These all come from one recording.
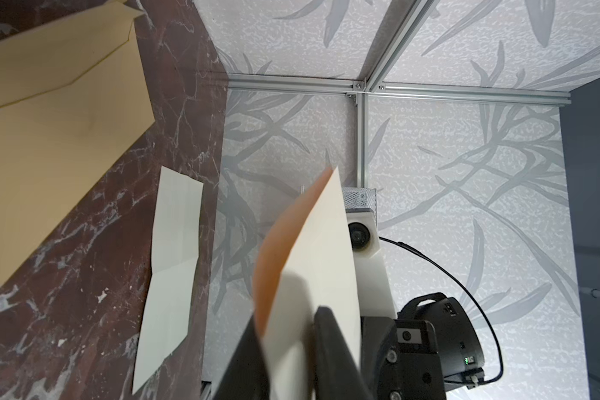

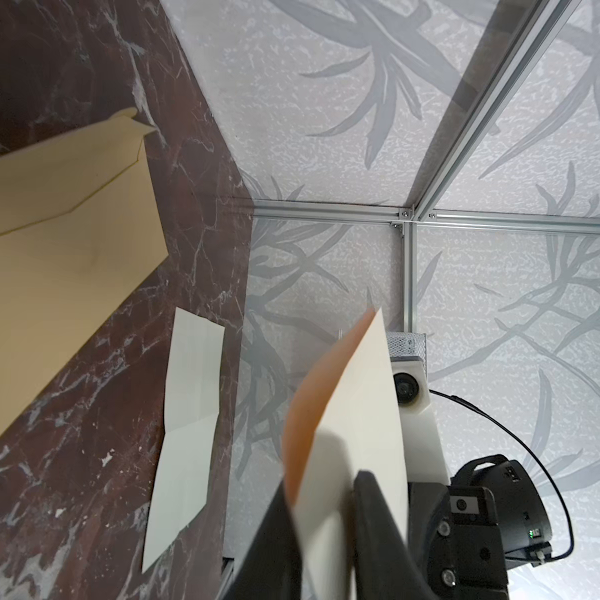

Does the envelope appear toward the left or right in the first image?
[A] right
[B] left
B

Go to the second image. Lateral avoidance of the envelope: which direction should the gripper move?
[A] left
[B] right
B

